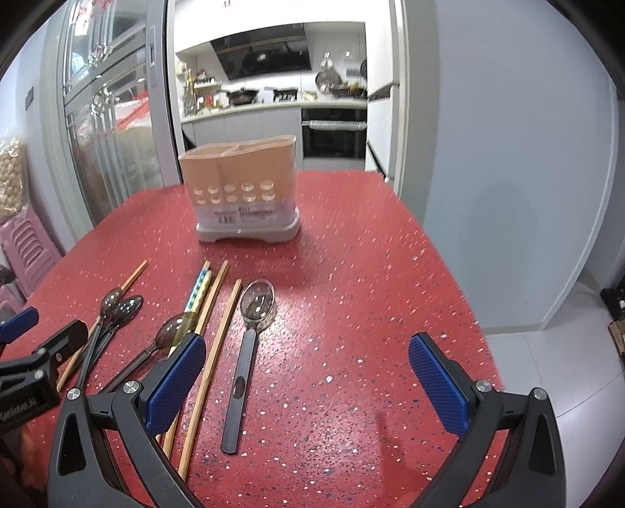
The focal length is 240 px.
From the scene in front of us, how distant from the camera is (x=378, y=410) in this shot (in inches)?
5.76

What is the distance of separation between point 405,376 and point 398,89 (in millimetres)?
638

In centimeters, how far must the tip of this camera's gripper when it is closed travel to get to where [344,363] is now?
7.3

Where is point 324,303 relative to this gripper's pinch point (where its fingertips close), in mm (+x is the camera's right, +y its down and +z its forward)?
(17, -1, 106)

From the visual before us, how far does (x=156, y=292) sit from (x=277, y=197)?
19.3 centimetres

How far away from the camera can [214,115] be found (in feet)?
5.70

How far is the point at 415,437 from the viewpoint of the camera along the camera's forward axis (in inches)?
4.89

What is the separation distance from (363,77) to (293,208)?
2313 mm

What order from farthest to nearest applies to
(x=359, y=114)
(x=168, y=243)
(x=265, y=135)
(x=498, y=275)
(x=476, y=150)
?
(x=265, y=135) → (x=359, y=114) → (x=498, y=275) → (x=476, y=150) → (x=168, y=243)

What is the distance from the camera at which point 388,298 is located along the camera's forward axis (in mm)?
235

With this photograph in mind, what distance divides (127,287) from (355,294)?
0.29 metres

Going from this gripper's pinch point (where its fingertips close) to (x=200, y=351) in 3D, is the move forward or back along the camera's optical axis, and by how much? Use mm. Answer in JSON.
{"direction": "back", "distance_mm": 27}

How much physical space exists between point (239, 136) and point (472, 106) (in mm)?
1971

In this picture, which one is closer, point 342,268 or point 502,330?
point 342,268

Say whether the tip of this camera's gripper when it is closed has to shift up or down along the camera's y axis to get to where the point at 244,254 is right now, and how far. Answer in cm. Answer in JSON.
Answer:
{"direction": "up", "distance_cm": 5.3}

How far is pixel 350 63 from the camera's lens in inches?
65.51

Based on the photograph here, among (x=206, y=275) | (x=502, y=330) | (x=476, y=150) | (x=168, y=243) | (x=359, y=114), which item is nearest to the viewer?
(x=206, y=275)

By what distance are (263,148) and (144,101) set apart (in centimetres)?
89.0

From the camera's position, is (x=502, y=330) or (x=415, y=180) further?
(x=502, y=330)

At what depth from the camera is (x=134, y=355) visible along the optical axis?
18.2 centimetres

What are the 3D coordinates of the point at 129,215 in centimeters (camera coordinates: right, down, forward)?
(-45.1, -13.3, 48.1)

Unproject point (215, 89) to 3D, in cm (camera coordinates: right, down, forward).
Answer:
(-96.1, -189.7, 190.9)

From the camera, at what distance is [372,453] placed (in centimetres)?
12.1

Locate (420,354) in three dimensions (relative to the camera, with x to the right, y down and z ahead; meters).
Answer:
(0.051, 0.039, 0.094)

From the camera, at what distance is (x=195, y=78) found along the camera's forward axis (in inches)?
69.52

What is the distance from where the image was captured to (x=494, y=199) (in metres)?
0.45

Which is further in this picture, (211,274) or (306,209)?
(306,209)
